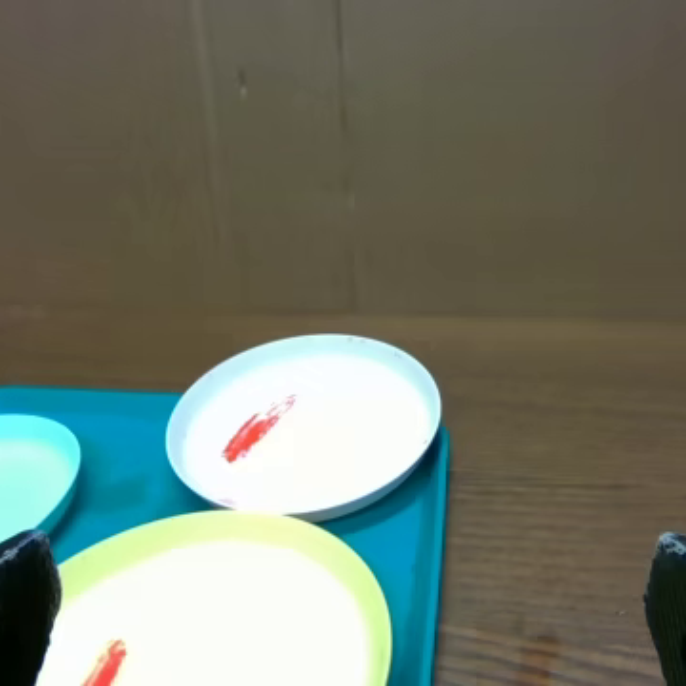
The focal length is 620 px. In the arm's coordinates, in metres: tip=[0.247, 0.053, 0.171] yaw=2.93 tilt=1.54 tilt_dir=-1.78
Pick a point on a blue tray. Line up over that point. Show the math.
Blue tray: at (132, 494)
Spot straight below the gripper: below the image
Error right in the image ≈ -0.157 m
Error up in the image ≈ 0.245 m
Image right, in the arm's axes = (cos(yaw), sin(yaw)) = (cos(2.93), sin(2.93)) = (-0.978, 0.210)
Image up, in the arm's axes = (-sin(yaw), cos(yaw)) = (-0.210, -0.978)
Move = error right × image right + error up × image up = -0.157 × (-0.978, 0.210) + 0.245 × (-0.210, -0.978) = (0.102, -0.273) m
New position = tip + move = (0.247, 0.053) + (0.102, -0.273) = (0.349, -0.220) m
Length of the move = √(0.102² + (-0.273)²) = 0.291 m
Lined up already (within 0.02 m)? 0.291 ≥ 0.02, so no
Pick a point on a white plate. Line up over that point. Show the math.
White plate: at (305, 422)
Spot straight below the gripper: below the image
Error right in the image ≈ -0.045 m
Error up in the image ≈ 0.301 m
Image right, in the arm's axes = (cos(yaw), sin(yaw)) = (cos(2.93), sin(2.93)) = (-0.978, 0.210)
Image up, in the arm's axes = (-sin(yaw), cos(yaw)) = (-0.210, -0.978)
Move = error right × image right + error up × image up = -0.045 × (-0.978, 0.210) + 0.301 × (-0.210, -0.978) = (-0.019, -0.304) m
New position = tip + move = (0.247, 0.053) + (-0.019, -0.304) = (0.228, -0.251) m
Length of the move = √((-0.019)² + (-0.304)²) = 0.305 m
Lined up already (within 0.02 m)? 0.305 ≥ 0.02, so no
